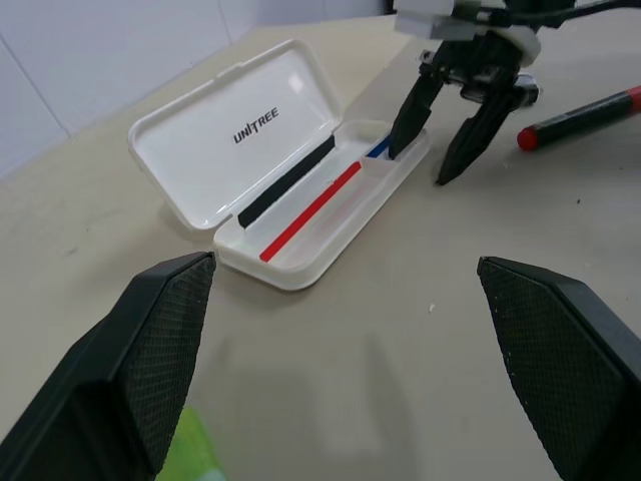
(1) I'd like to know how much farther the surface at (x=184, y=442) is than the surface at (x=191, y=267) from where the camera is. (in millimeters)
Solution: Approx. 80mm.
(2) The surface at (x=518, y=142) is how far from the camera, in millimeters?
Solution: Approx. 299mm.
(3) How far apart are the surface at (x=191, y=267) and the surface at (x=98, y=327) in real space, point to point, in millimeters?
Solution: Approx. 26mm.
(4) How far away from the viewer does the surface at (x=391, y=396) sit, in millimeters?
Solution: Approx. 173mm.
(5) How much distance separates the camera from the surface at (x=215, y=83), in millimeters?
Solution: Approx. 278mm.
(6) From this vantage point, how far off is the surface at (x=313, y=287), in millimeters?
Solution: Approx. 240mm.
(7) Distance of the surface at (x=98, y=327) from the lens, in millimeters?
Solution: Approx. 66mm.
